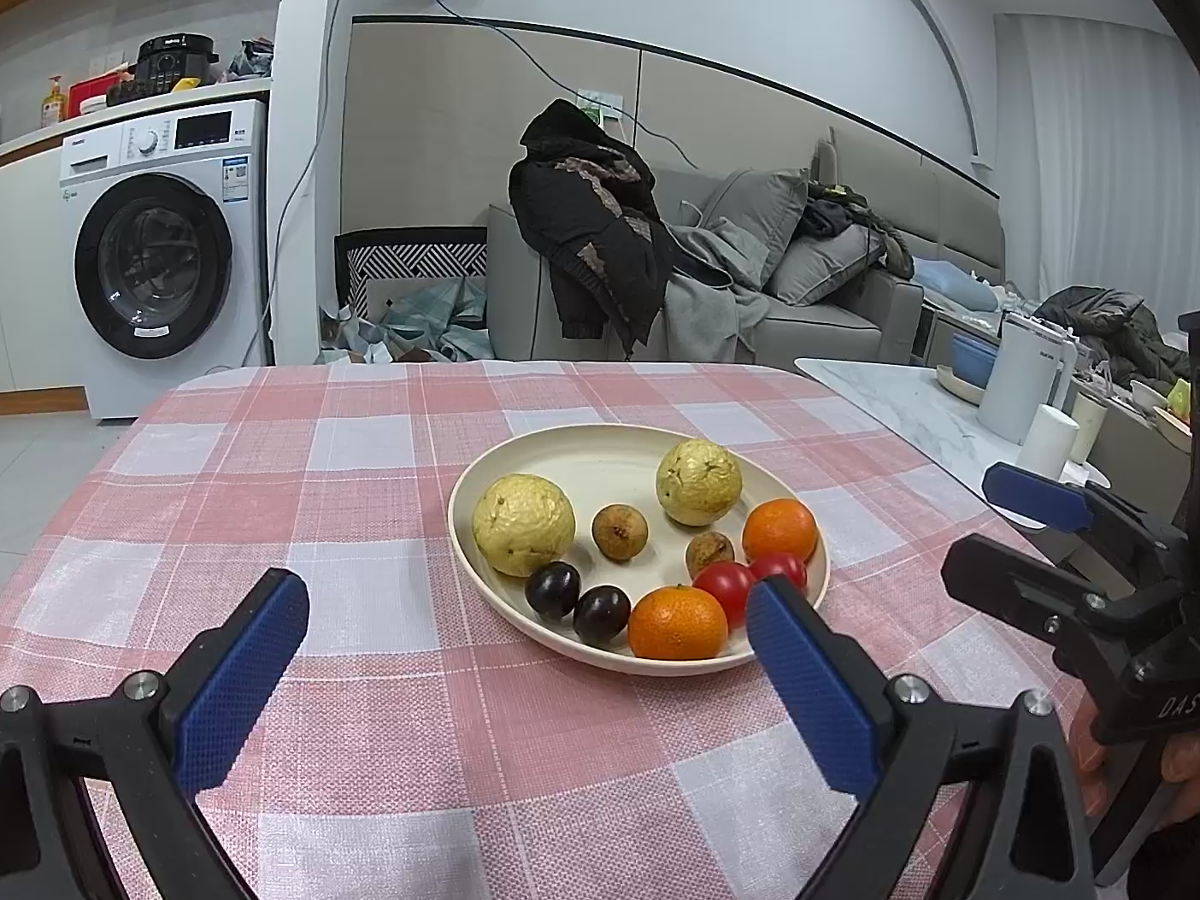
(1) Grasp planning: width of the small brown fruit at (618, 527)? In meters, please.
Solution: Somewhere near 0.027 meters.
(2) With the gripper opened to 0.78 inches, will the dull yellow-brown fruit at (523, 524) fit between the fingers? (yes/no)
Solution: no
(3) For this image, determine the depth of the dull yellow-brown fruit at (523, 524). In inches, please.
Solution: It's roughly 8.7 inches from the lens.
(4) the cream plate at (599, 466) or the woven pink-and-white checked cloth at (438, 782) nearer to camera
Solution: The woven pink-and-white checked cloth.
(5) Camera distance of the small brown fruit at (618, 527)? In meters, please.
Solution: 0.249 meters.
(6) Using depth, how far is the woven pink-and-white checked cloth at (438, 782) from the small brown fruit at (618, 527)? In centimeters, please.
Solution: The distance is about 14.5 centimeters.
